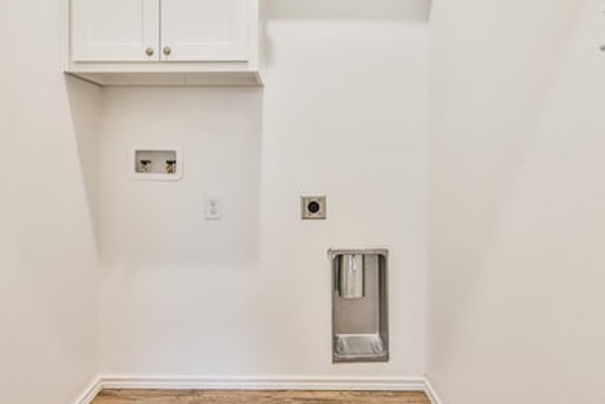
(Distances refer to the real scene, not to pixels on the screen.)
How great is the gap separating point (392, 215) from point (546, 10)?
1.21 meters

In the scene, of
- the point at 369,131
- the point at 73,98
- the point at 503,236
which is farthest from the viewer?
the point at 369,131

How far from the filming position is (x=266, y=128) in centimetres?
212

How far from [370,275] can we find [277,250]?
1.51ft

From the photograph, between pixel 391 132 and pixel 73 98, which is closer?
pixel 73 98

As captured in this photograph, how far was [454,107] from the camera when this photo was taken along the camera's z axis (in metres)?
1.80

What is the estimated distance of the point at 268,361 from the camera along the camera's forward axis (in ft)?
7.38

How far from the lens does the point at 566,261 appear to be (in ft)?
3.60

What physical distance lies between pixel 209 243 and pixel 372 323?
0.88m

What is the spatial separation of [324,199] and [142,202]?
851 millimetres

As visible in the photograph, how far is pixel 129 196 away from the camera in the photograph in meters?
2.14

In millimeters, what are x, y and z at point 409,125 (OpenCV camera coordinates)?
(494, -363, 2150)

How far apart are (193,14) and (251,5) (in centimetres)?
22

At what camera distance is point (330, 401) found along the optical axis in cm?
216

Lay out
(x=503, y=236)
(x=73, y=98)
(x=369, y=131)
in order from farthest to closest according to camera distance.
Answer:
(x=369, y=131) → (x=73, y=98) → (x=503, y=236)

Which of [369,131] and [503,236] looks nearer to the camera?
[503,236]

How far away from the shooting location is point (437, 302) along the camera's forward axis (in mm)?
2080

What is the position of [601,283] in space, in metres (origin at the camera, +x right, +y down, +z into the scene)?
(0.59, 0.16, 0.97)

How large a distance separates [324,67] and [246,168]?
59 centimetres

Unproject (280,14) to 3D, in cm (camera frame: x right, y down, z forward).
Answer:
(-10, -87, 206)

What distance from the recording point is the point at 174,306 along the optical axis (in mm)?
2211

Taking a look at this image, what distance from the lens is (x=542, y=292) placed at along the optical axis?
3.98ft

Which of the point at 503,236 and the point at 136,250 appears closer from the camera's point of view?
the point at 503,236
